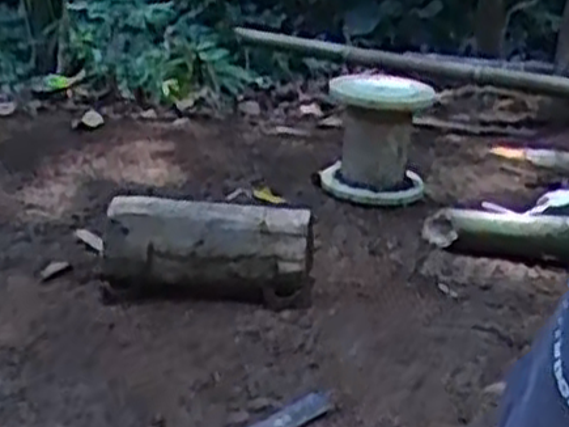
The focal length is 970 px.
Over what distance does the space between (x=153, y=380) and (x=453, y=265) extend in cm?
55.2

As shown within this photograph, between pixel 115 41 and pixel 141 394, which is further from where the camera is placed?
pixel 115 41

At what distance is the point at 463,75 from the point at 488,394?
5.401 ft

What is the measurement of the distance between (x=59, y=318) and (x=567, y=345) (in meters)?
1.048

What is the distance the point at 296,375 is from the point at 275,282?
18.3 centimetres

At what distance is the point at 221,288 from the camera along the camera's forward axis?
4.290ft

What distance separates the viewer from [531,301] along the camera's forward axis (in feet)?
4.553

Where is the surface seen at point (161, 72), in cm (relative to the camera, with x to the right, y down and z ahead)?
(-31.2, -35.7, 247.8)

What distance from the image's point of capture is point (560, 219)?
1499mm

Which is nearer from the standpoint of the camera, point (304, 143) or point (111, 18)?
point (304, 143)

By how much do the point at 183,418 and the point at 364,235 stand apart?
603 millimetres

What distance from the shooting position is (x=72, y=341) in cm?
122.9

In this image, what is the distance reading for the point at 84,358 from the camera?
3.872ft

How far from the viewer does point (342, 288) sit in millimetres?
1397

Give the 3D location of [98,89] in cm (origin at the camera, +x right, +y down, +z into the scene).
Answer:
(-48.6, -32.3, 255.6)

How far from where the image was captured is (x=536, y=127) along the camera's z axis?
7.149 feet

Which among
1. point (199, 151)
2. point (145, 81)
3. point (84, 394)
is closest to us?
point (84, 394)

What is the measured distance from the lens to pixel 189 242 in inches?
51.40

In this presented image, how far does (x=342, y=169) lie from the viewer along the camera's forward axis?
1741 millimetres

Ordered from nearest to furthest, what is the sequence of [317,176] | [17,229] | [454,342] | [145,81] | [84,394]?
[84,394] < [454,342] < [17,229] < [317,176] < [145,81]

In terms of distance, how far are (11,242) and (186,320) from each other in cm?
39.5

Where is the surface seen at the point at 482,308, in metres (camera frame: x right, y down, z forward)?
(0.273, 0.131, 1.338)

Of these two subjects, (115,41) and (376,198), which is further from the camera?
(115,41)
